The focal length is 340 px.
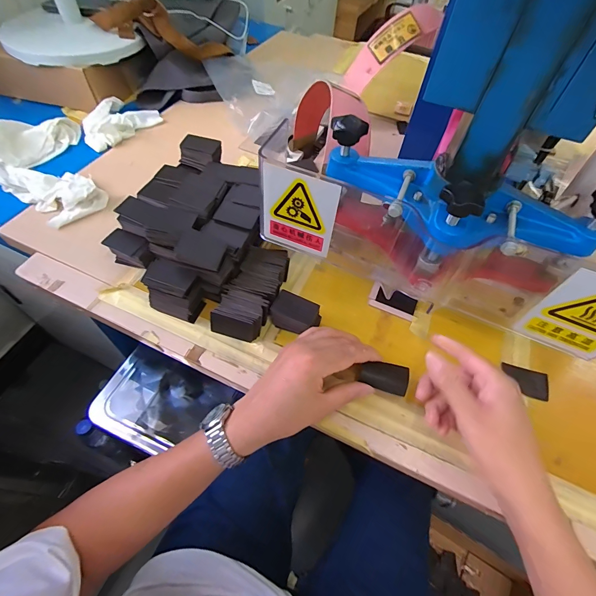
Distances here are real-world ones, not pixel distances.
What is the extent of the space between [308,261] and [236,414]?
242mm

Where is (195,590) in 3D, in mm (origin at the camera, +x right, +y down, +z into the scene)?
(-123, 351, 404)

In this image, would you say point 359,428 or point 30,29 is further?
point 30,29

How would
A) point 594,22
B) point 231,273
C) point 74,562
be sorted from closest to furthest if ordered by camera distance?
1. point 594,22
2. point 74,562
3. point 231,273

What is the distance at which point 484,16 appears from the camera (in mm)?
222

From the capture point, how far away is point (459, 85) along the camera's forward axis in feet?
0.844

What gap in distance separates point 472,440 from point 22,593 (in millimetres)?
386

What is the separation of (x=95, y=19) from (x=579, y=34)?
844 mm

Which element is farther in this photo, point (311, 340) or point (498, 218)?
point (311, 340)

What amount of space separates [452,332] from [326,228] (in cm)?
23.0

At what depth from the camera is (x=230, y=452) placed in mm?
345

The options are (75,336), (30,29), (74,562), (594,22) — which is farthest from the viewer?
(75,336)

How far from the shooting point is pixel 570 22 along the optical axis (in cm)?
20.5

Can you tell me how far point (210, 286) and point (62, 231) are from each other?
0.911 ft

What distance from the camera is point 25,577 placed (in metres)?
0.278

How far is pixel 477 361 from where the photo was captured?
0.346 meters

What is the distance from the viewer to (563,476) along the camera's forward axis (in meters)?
0.369

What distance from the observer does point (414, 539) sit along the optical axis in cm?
52.9

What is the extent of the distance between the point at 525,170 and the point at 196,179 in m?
0.415

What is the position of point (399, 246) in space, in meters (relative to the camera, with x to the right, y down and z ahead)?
(0.098, -0.050, 0.326)

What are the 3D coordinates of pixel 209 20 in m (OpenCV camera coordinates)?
(-0.212, -0.662, 0.803)

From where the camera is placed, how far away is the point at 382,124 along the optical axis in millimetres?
702

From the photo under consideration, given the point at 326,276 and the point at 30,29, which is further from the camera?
the point at 30,29
